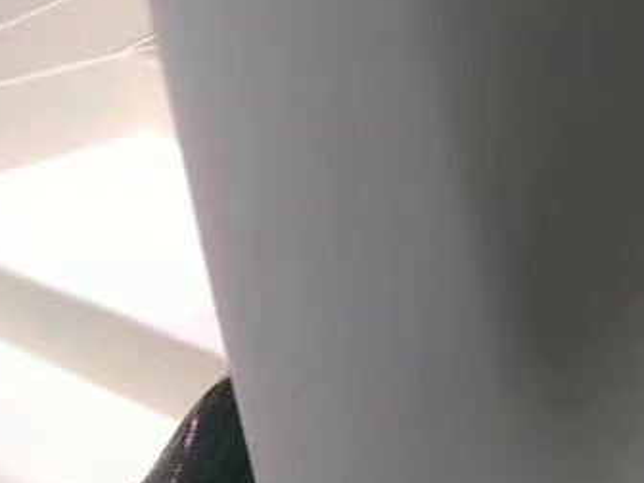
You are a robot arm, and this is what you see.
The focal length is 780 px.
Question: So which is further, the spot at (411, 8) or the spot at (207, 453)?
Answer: The spot at (207, 453).

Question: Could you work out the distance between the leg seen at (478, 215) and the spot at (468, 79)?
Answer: 0.009 m.

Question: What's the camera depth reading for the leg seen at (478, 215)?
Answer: 0.048 m.

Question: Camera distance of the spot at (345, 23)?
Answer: 0.046 m.

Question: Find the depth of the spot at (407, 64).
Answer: 0.046 m.

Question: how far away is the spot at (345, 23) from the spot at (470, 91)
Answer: 0.008 m.

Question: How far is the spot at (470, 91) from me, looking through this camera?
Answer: 0.045 m.

